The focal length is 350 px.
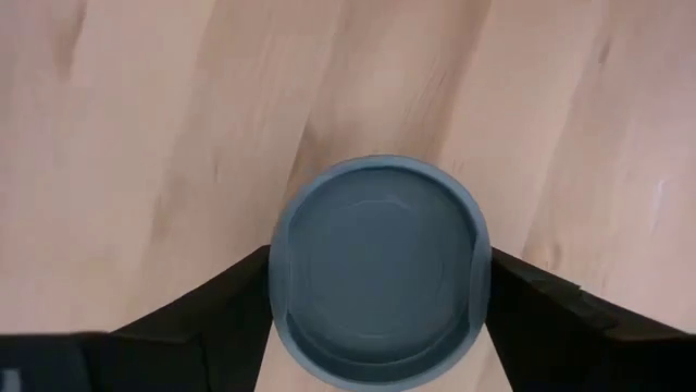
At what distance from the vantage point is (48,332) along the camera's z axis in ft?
0.41

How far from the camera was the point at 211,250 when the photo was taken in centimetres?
12.4

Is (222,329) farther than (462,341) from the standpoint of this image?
No

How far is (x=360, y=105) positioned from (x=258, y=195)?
0.05 meters

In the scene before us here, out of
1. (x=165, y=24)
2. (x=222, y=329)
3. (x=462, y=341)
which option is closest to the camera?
(x=222, y=329)

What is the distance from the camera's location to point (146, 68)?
121 millimetres

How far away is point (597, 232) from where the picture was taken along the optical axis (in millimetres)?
124

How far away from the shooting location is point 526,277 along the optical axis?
8.1cm

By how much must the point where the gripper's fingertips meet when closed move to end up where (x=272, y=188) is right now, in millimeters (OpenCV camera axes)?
(-36, -22, 14)

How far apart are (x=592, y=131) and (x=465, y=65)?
0.05m

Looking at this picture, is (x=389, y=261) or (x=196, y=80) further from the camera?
(x=196, y=80)

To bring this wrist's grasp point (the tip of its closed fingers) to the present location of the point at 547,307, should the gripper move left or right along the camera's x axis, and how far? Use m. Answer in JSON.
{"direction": "right", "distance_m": 0.030}

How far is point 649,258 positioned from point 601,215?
24 millimetres

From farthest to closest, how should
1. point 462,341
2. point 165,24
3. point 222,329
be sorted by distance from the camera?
point 165,24, point 462,341, point 222,329

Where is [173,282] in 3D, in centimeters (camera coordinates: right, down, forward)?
(-6.1, 3.0, 12.5)

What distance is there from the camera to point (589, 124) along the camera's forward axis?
0.12 m

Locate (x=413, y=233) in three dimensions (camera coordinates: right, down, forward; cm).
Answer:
(1.9, 1.0, 9.7)

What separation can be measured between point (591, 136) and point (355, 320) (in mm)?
104

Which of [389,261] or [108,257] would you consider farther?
[108,257]

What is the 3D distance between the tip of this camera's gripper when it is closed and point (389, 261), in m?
0.01

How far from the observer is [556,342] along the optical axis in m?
0.07

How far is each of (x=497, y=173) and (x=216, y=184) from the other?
3.87 inches

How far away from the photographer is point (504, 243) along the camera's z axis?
12.4cm

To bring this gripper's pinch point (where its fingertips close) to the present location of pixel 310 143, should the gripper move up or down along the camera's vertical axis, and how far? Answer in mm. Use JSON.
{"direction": "up", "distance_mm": 38}

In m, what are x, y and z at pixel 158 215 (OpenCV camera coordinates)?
(-0.066, 0.006, 0.124)

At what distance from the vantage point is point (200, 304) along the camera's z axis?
68 millimetres

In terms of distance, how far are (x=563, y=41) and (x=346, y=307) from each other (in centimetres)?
11.6
